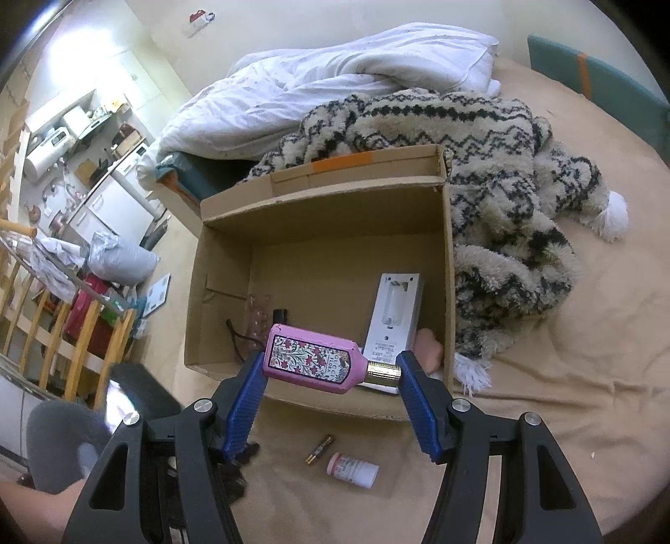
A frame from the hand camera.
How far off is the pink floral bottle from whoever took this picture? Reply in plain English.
Estimated at 0.104 m.
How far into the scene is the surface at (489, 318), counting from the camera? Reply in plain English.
It's about 0.240 m away.
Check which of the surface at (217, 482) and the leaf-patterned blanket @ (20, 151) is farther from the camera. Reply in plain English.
I can't see the leaf-patterned blanket here.
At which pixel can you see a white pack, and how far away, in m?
(394, 310), 0.255 m
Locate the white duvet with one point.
(335, 88)
